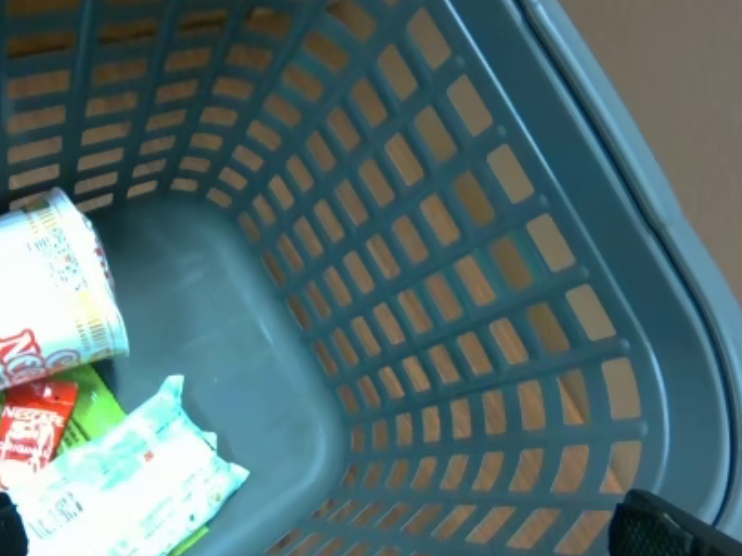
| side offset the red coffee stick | Left: 148 millimetres |
